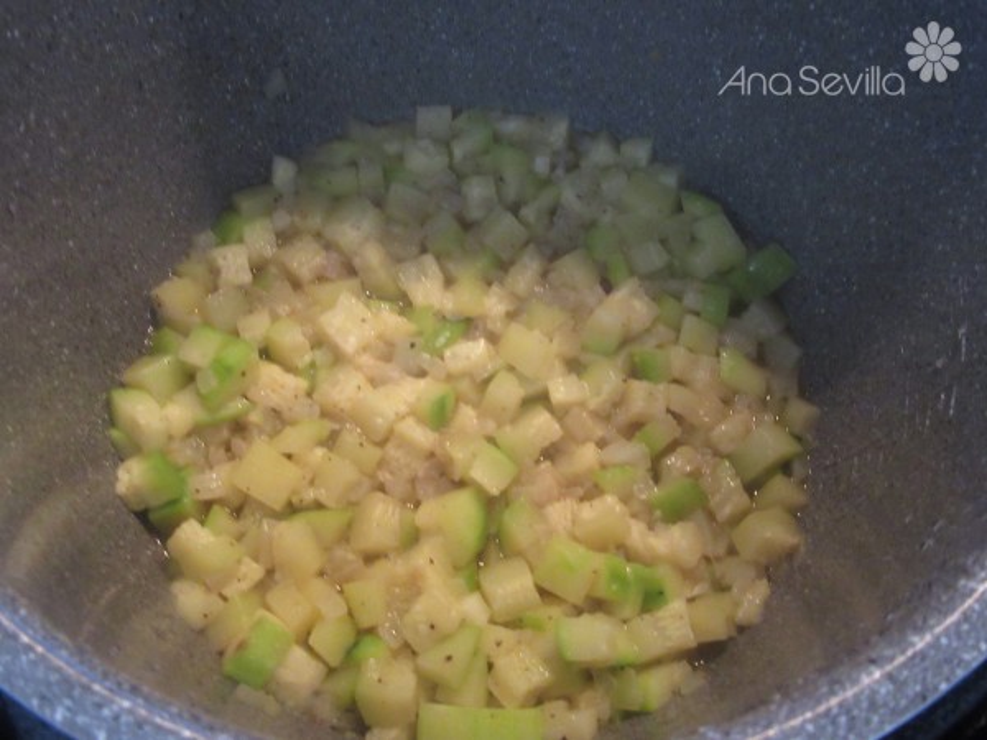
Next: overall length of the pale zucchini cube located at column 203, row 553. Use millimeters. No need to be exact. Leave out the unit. 18
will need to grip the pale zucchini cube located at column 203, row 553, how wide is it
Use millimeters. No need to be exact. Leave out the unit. 12
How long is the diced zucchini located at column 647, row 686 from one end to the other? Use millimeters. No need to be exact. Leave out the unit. 20
